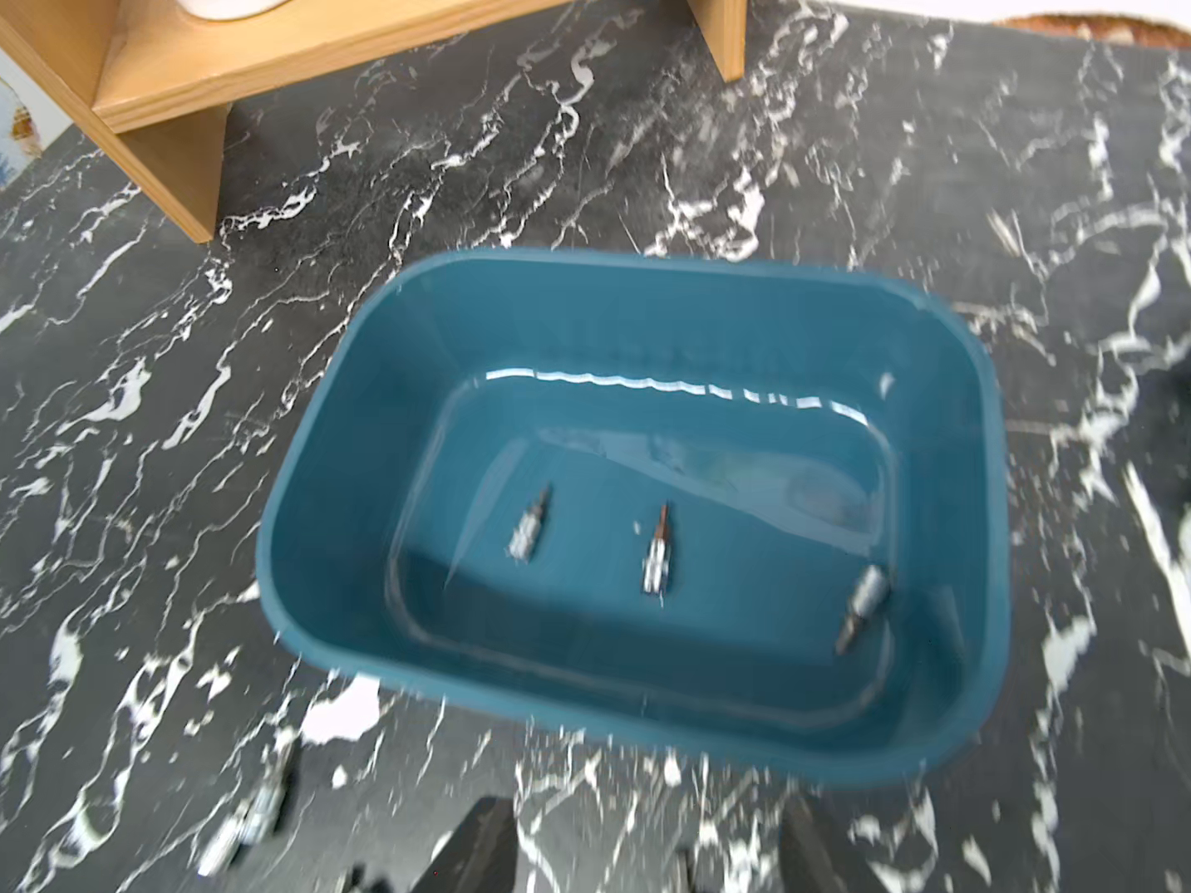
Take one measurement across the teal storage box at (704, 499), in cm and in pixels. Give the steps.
True size ≈ 24.6 cm
Endpoints: (303, 420), (1007, 560)
Size in the image = sqrt((1007 - 303)^2 + (560 - 420)^2) = 718 px
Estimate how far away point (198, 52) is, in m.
0.309
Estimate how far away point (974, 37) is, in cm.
34.5
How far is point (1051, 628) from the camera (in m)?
0.216
